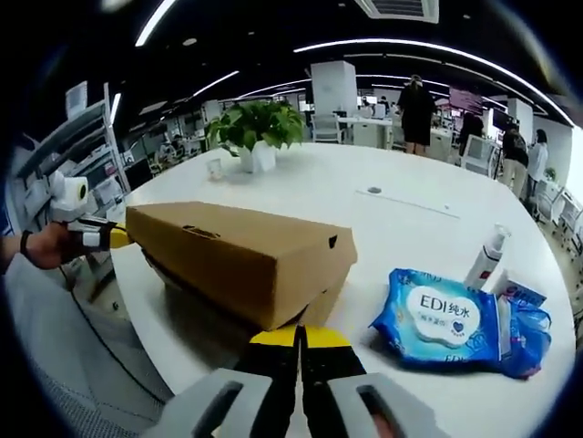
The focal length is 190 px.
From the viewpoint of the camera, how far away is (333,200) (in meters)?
0.48

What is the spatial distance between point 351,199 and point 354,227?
4.94 inches

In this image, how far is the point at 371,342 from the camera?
19.1 centimetres

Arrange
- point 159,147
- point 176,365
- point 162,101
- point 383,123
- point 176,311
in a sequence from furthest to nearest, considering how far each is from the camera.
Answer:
point 159,147 > point 162,101 > point 383,123 > point 176,311 > point 176,365

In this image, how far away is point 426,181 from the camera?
1.796ft

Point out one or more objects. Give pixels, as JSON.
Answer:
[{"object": "small white bottle", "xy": [487, 255]}]

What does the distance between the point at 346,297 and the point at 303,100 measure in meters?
6.37

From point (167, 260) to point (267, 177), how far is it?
57.9 cm

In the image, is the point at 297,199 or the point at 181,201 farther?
the point at 181,201

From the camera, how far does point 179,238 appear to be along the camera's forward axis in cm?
12.8

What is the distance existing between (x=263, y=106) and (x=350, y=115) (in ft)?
17.17

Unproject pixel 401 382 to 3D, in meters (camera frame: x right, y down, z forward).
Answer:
(0.111, 0.162, 0.141)

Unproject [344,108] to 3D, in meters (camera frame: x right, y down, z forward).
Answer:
(1.266, -3.542, 4.465)

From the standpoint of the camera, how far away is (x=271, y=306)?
0.09 meters

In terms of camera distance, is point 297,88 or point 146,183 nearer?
point 146,183

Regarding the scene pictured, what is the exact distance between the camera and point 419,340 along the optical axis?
15.5 cm

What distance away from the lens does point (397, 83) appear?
419.3 centimetres

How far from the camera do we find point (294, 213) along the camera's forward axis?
1.450 ft
